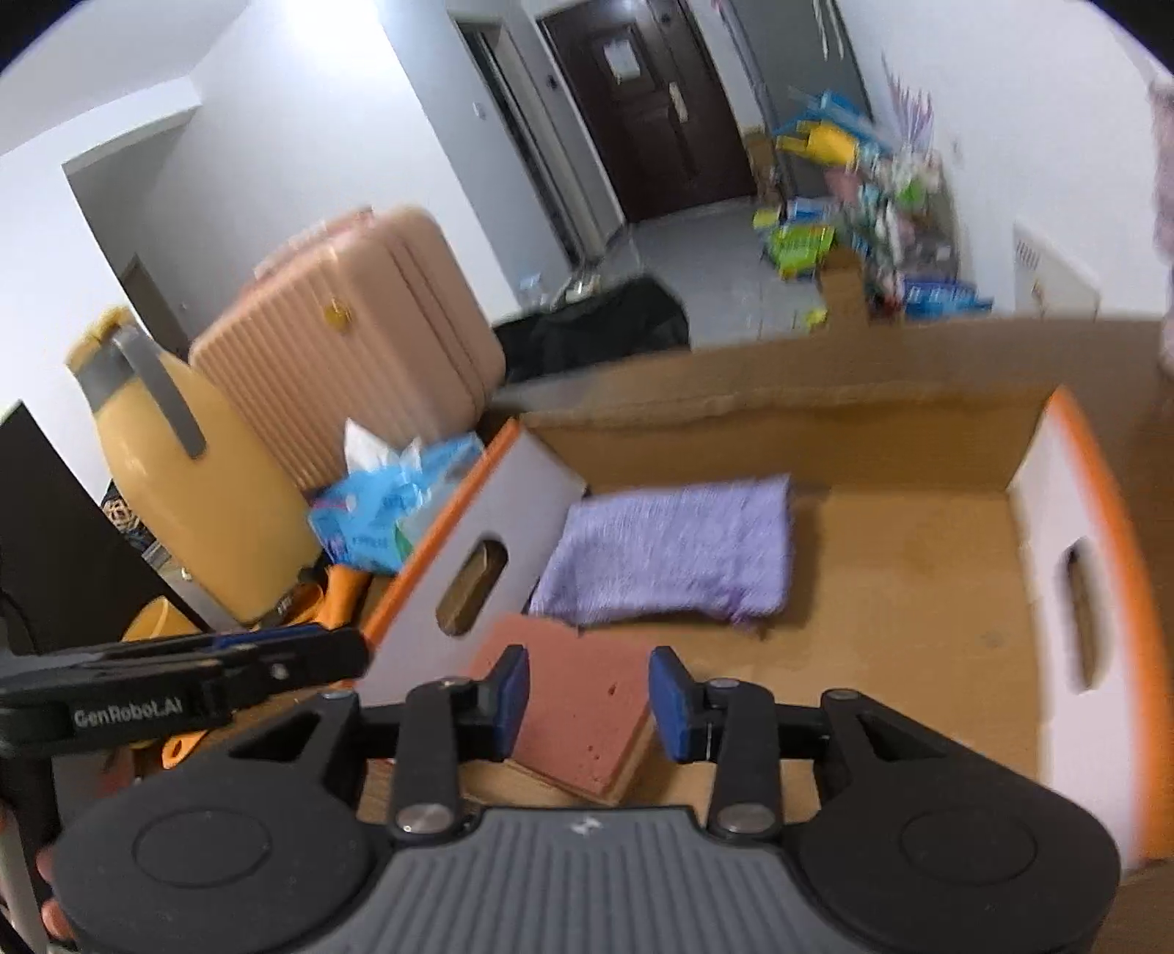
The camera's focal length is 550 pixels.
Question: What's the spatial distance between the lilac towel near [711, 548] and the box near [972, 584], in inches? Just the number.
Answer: 5.3

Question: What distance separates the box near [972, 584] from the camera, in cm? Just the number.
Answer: 21.7

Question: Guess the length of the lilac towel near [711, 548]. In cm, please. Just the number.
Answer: 12.3

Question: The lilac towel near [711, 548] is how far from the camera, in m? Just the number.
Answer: 0.260

